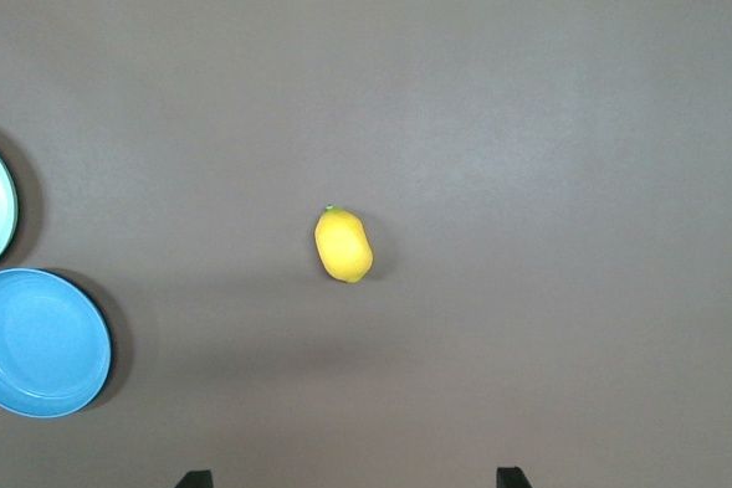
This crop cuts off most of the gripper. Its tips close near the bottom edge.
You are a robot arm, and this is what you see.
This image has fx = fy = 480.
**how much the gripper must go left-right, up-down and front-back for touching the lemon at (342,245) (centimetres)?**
Left 3.6 cm, up 7.7 cm and forward 37.8 cm.

